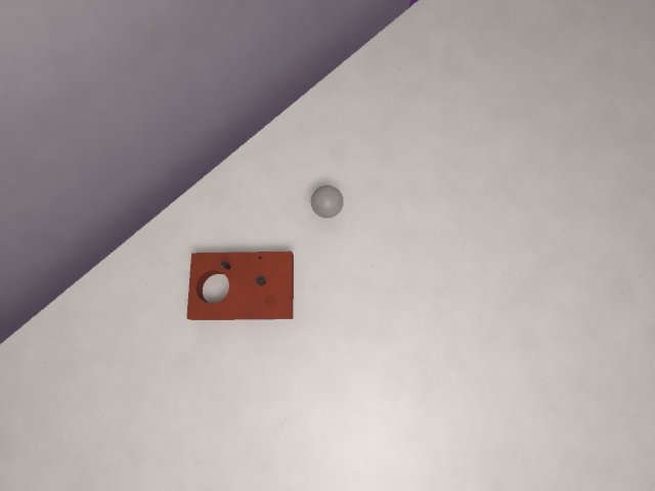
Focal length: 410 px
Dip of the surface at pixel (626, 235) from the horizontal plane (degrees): 0
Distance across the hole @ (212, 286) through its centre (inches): 2
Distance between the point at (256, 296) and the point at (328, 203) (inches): 8
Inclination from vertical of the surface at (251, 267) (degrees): 90
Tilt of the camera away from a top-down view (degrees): 14
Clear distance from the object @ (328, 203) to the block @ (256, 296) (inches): 3
